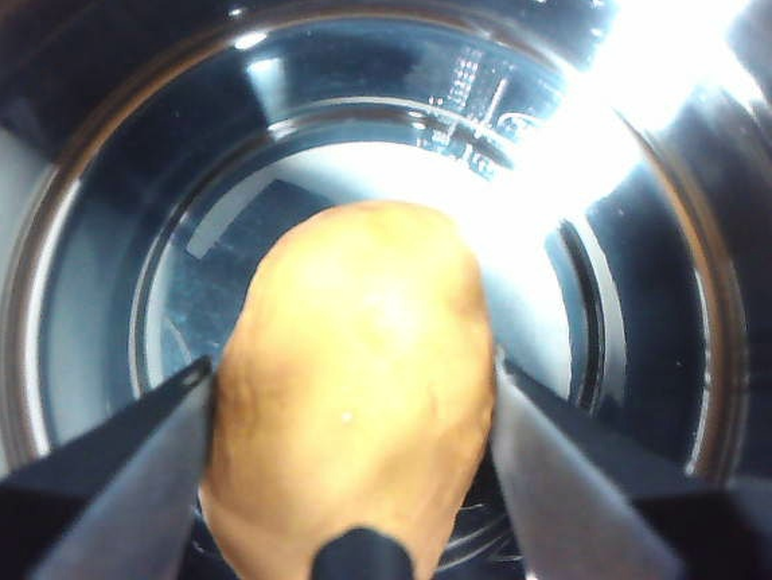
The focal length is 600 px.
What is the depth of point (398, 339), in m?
0.109
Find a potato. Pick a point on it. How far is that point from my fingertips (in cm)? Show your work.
Where the fingertips would meet: pixel (351, 372), depth ≈ 13.4 cm
Potato: pixel (350, 378), depth ≈ 10.7 cm
Ahead = object depth − fingertip depth = 10.7 − 13.4 = -2.7 cm
Right of the fingertips ≈ 0.0 cm
Down from the fingertips ≈ -0.4 cm
Distance = √(ahead² + right² + down²) = √((-2.7)² + 0.0² + (-0.4)²) = 2.7 cm
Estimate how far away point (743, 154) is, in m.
0.130
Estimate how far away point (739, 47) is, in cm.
12.2
